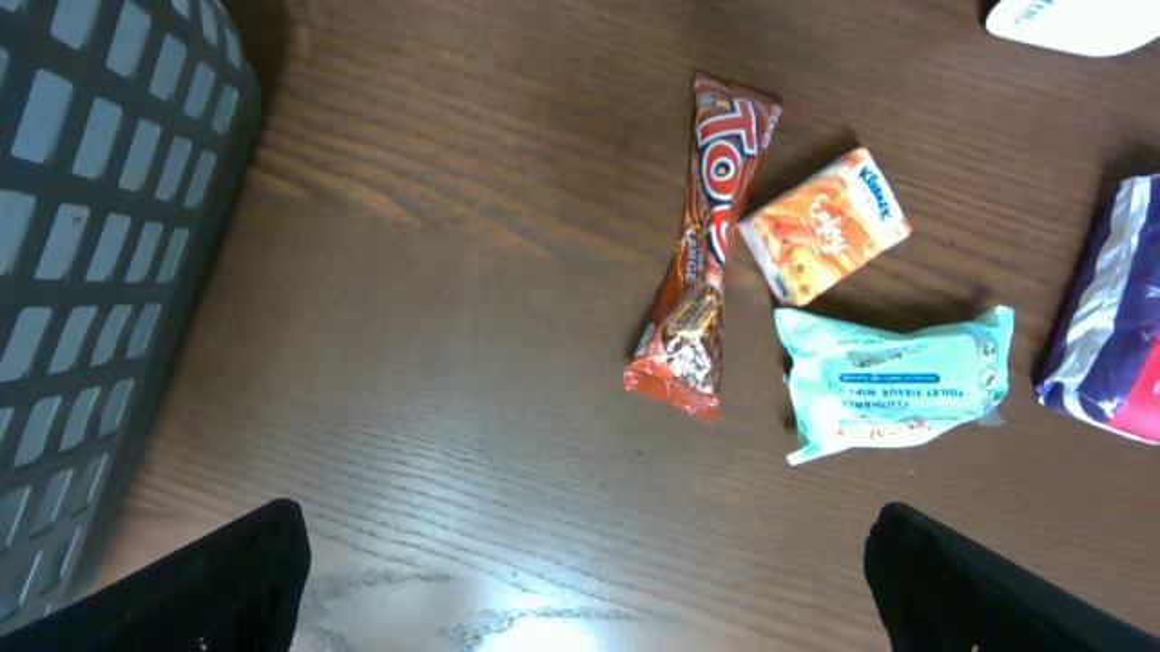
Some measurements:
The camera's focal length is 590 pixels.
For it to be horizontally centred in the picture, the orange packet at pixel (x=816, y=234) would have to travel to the left.
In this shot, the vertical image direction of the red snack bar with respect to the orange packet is down.
